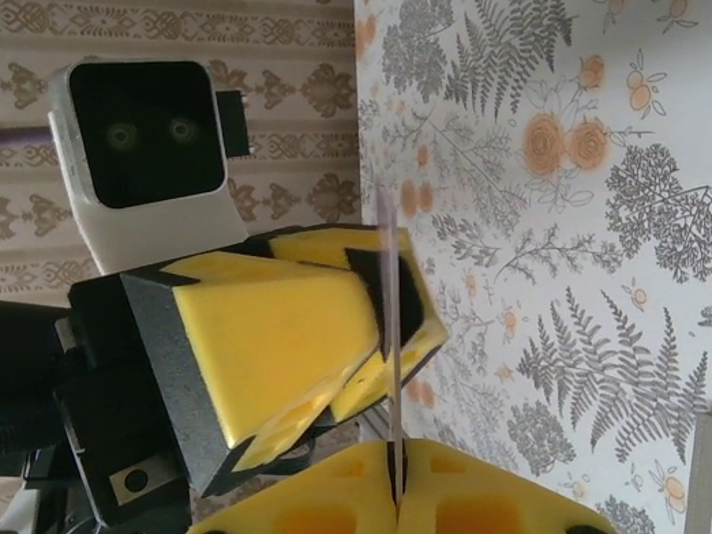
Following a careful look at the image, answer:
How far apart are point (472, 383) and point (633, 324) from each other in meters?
0.20

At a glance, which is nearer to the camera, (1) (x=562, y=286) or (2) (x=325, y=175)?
(1) (x=562, y=286)

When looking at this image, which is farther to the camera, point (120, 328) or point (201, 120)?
point (201, 120)

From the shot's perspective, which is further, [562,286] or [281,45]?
[281,45]

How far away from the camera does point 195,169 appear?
174 millimetres

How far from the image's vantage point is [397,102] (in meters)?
0.54

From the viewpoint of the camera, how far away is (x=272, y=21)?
26.22 inches

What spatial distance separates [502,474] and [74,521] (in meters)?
0.24

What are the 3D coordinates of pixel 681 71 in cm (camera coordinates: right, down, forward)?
(15.0, -9.1, 23.4)

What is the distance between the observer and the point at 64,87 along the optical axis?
15.0cm

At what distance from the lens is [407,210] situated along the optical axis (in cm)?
54.7

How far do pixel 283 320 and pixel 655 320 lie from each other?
23.4 cm

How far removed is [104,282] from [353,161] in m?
0.60

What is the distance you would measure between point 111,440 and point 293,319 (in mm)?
78

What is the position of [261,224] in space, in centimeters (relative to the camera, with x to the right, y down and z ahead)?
(-12.4, -5.7, 70.9)

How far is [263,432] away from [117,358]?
6.5 cm

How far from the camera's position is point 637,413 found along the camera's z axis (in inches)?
11.10

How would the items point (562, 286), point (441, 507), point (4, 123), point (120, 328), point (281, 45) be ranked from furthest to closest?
1. point (281, 45)
2. point (4, 123)
3. point (562, 286)
4. point (120, 328)
5. point (441, 507)

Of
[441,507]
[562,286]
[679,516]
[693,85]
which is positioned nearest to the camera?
[441,507]

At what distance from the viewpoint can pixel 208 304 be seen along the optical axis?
0.343ft

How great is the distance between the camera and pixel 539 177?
340mm

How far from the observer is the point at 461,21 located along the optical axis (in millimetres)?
408

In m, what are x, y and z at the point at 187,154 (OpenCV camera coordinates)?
(-0.053, -0.036, 0.172)
